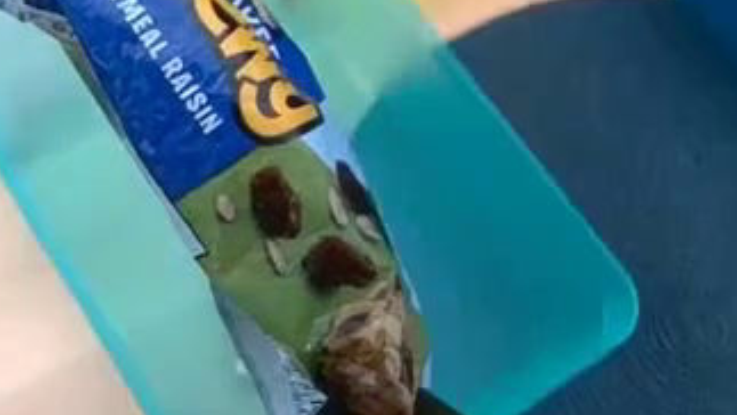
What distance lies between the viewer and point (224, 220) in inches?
3.67

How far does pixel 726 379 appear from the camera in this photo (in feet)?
1.245

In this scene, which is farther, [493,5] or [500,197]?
[493,5]

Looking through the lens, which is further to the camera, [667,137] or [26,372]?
[667,137]

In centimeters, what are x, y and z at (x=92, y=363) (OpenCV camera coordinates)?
(-12.3, 6.9, 31.2)

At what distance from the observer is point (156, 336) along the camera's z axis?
324 mm

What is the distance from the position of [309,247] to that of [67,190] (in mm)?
283

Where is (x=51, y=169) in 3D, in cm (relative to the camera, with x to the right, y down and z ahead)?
(-15.2, -1.9, 34.3)

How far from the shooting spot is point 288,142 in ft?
0.311

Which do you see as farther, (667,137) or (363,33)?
(667,137)

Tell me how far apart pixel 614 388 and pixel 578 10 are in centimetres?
21.5

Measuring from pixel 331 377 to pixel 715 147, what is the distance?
0.396 m

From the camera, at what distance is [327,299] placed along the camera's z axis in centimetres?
9.3

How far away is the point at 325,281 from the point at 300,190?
0.012 m

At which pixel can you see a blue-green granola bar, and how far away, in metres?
[231, 131], 0.094 metres

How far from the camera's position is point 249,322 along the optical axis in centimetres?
9.5

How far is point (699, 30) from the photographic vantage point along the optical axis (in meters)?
0.454

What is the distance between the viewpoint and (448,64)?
331 millimetres
